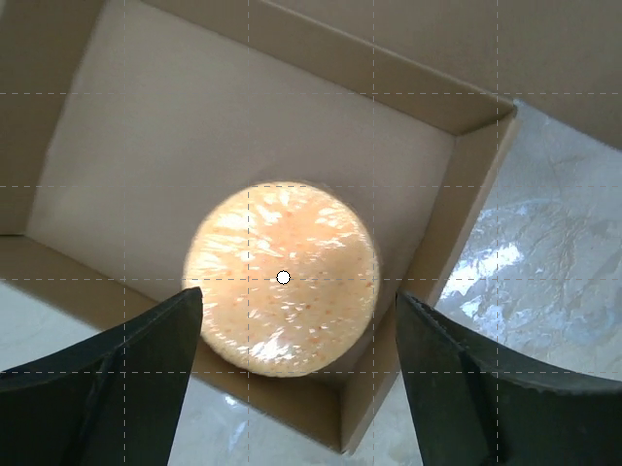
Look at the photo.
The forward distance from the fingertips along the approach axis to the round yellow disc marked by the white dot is 3.6cm.
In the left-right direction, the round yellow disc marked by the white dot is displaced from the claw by 0.9cm to the left.
